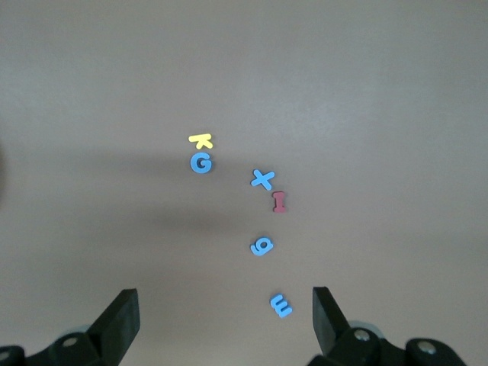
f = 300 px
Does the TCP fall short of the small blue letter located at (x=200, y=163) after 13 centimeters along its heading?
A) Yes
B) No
A
